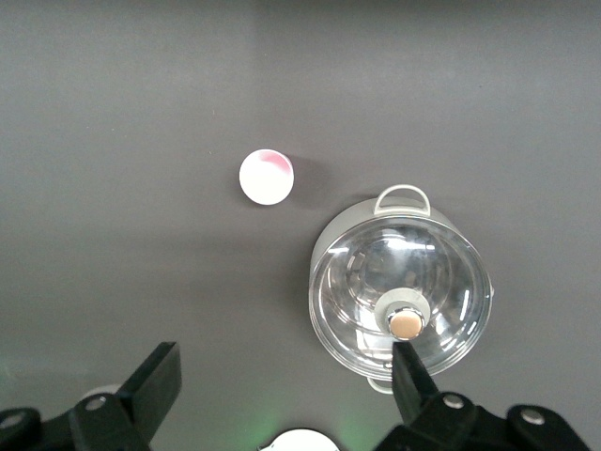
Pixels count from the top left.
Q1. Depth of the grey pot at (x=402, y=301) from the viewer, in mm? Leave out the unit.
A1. 443

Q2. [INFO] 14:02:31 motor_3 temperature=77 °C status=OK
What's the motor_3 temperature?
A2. The motor_3 temperature is 77 °C.

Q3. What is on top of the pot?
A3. A clear lid.

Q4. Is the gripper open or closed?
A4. It's open.

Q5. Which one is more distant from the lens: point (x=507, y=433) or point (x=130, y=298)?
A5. point (x=130, y=298)

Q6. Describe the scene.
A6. A pale pot with a clear lid and a round knob sits on a plain grey surface, with a small round white object near it. Two black gripper fingers reach in from the bottom edge, and part of another white object shows between them.

